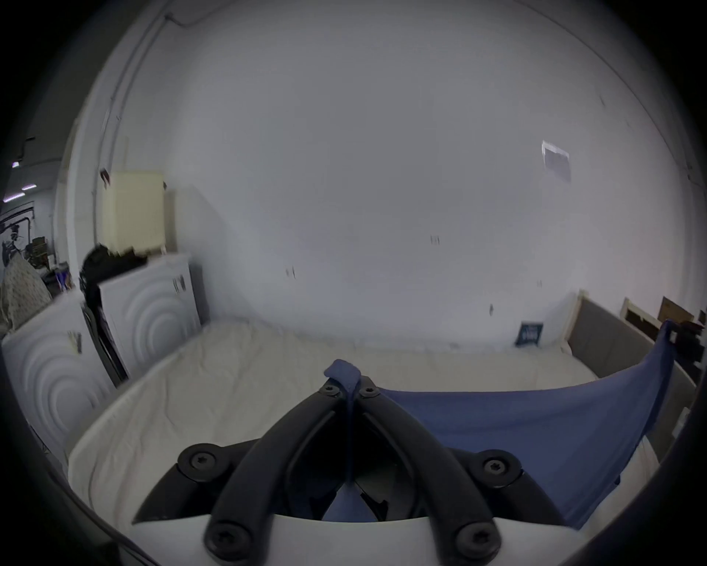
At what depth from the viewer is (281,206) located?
884 mm

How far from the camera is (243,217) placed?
3.041 feet

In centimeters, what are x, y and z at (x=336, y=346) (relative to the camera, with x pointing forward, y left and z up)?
(86.3, 7.6, -26.5)

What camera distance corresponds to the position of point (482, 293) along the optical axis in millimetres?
864

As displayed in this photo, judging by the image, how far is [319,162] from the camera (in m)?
0.800

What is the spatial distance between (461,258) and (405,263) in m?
0.253

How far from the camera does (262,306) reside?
1.054 m

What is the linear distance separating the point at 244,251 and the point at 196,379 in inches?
26.13

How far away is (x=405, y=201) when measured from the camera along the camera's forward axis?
804 mm

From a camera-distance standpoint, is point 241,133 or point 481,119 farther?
point 241,133

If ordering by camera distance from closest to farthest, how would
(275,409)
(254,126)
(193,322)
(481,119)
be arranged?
(275,409), (481,119), (254,126), (193,322)

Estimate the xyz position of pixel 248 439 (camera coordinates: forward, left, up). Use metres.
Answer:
(0.398, 0.272, -0.400)

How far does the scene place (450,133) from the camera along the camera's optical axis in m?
0.678

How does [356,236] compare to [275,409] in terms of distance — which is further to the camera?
[356,236]

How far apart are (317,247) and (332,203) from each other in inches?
8.21

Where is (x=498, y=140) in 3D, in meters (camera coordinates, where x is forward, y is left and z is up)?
(0.645, -0.646, 0.641)

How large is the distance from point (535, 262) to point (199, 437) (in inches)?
57.62

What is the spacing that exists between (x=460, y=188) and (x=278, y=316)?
106.7 cm

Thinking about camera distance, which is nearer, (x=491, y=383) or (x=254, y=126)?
(x=491, y=383)

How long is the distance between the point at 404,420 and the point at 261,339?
91.1cm

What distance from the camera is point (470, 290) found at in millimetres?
869

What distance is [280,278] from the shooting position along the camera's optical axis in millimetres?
988

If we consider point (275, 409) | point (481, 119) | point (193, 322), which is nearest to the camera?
point (275, 409)
